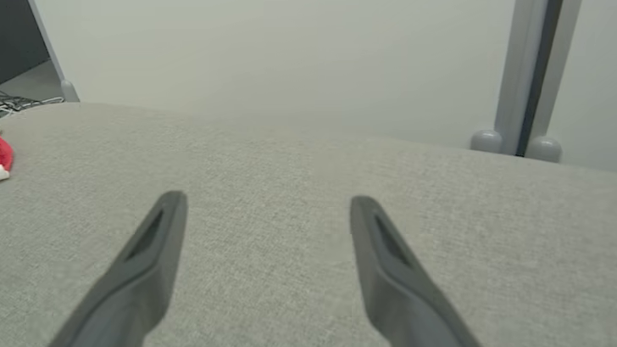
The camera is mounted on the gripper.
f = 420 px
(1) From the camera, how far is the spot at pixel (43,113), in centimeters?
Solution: It's about 52.3 cm away.
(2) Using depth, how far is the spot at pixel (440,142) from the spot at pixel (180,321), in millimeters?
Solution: roughly 526 mm
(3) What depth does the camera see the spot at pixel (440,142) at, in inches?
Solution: The spot at pixel (440,142) sits about 25.3 in away.
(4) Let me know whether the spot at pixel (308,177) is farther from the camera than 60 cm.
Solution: No.
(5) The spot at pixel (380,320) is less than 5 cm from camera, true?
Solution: No.
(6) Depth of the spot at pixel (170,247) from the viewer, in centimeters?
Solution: It's about 8.8 cm away.
